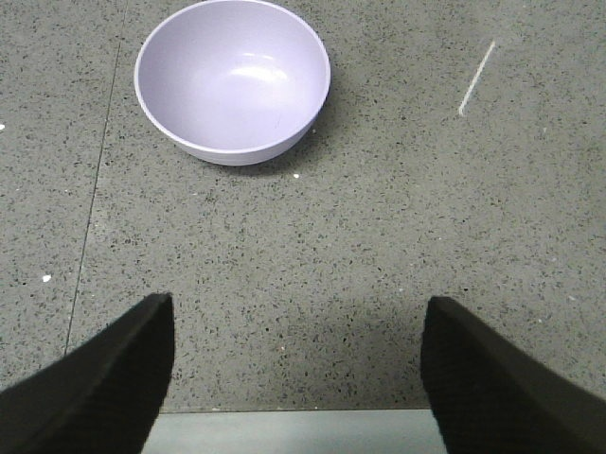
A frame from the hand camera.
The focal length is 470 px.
[request] What's the approach-axis offset to the bowl from the fingertips?
[reply] 28.7 centimetres
[request] How far is the bowl displaced vertically from the end effector's aim, in the end effector frame?
[reply] up: 3.9 centimetres
[request] You're trying to reach the bowl. Move left or right?
[reply] left
